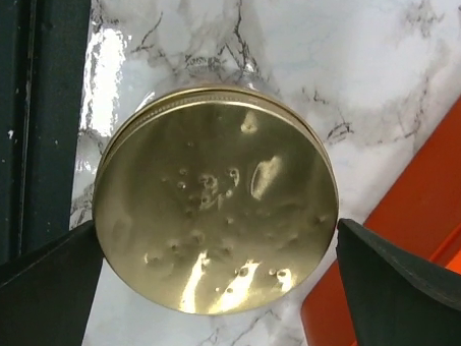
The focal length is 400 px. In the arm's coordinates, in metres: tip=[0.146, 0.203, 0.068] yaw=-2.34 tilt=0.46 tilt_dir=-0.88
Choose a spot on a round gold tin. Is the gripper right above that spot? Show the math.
Round gold tin: pixel (216, 198)
Spot straight below the gripper: (219, 228)
Gap right in the image ≈ -0.001 m
Gap up in the image ≈ 0.020 m
Image right, in the arm's axes = (cos(yaw), sin(yaw)) = (cos(-2.34), sin(-2.34)) = (-0.696, -0.718)
Image up, in the arm's axes = (-sin(yaw), cos(yaw)) = (0.718, -0.696)
Move = gap right × image right + gap up × image up = -0.001 × (-0.696, -0.718) + 0.020 × (0.718, -0.696) = (0.015, -0.013) m
New position = tip + move = (0.146, 0.203) + (0.015, -0.013) = (0.161, 0.190) m
Distance to move = √(0.015² + (-0.013)²) = 0.01985 m
Lined up (within 0.02 m)? 0.01985 < 0.02, so yes
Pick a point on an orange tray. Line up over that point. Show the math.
Orange tray: pixel (451, 207)
Spot straight below the gripper: (219, 228)
Gap right in the image ≈ 0.098 m
Gap up in the image ≈ -0.002 m
Image right, in the arm's axes = (cos(yaw), sin(yaw)) = (cos(-2.34), sin(-2.34)) = (-0.696, -0.718)
Image up, in the arm's axes = (-sin(yaw), cos(yaw)) = (0.718, -0.696)
Move = gap right × image right + gap up × image up = 0.098 × (-0.696, -0.718) + (-0.002) × (0.718, -0.696) = (-0.070, -0.069) m
New position = tip + move = (0.146, 0.203) + (-0.070, -0.069) = (0.076, 0.134) m
Distance to move = √((-0.070)² + (-0.069)²) = 0.098 m
Lined up before the move (within 0.02 m)? 0.098 ≥ 0.02, so no
